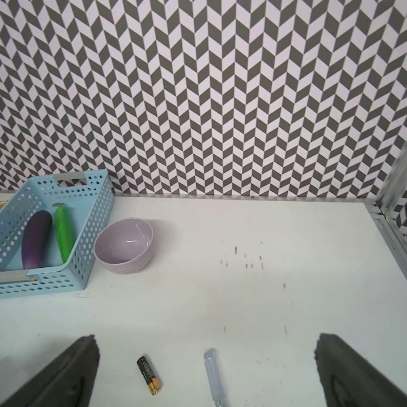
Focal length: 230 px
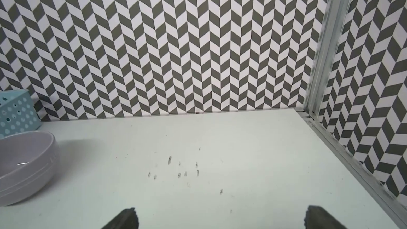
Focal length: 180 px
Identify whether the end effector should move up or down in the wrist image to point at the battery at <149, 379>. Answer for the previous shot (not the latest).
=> Down.
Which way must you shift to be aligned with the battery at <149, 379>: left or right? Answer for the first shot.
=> Left.
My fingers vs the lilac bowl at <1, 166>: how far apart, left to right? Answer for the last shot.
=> 0.344 m to the left.
